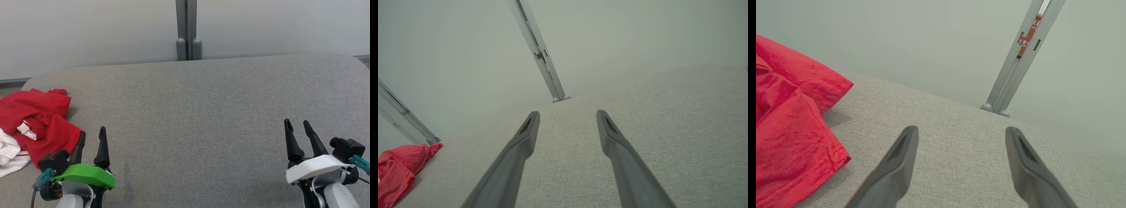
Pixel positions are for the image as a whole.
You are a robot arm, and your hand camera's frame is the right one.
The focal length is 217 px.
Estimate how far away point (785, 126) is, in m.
0.17
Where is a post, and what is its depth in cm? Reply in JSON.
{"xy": [1012, 80], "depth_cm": 71.9}
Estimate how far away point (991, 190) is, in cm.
26.5
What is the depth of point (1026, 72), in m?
0.70
